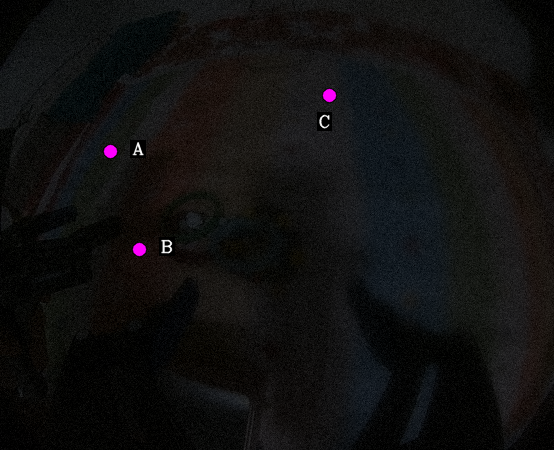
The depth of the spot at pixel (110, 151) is 30.6 cm.
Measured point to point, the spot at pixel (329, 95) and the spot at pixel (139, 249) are 36.5 cm apart.
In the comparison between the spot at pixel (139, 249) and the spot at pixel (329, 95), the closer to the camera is the spot at pixel (139, 249).
